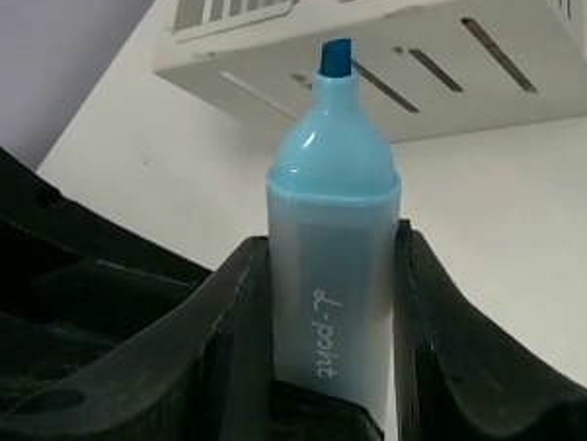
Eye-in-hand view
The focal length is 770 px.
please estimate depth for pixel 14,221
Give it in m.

0.164 m

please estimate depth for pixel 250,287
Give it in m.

0.116 m

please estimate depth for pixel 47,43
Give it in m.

0.604 m

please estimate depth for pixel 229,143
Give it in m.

0.510 m

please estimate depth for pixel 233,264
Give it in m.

0.128 m

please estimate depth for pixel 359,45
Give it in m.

0.320 m

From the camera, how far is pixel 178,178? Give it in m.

0.530 m

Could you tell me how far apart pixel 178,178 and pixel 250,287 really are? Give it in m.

0.423 m

